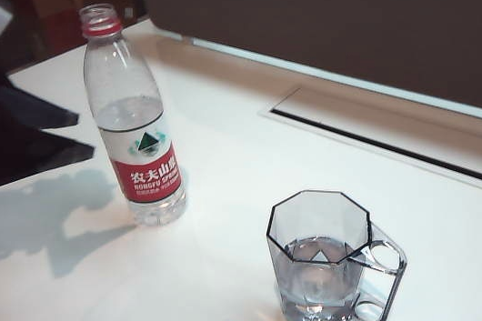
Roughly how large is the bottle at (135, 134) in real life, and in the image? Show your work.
Physical span ≈ 22.8 cm
Edges: (93, 5), (165, 223)
Span in pixels = √((165 - 93)² + (223 - 5)²) = 230 px
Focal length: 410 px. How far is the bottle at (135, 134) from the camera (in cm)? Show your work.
Distance = focal length × physical span / span in pixels = 410 × 22.8 / 230 = 40.6 cm
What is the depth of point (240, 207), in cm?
48.4
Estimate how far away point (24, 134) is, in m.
0.332
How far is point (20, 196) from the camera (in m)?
0.515
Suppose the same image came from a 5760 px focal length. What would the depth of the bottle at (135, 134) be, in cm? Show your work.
Distance = focal length × physical span / span in pixels = 5760 × 22.8 / 230 = 571.0 cm
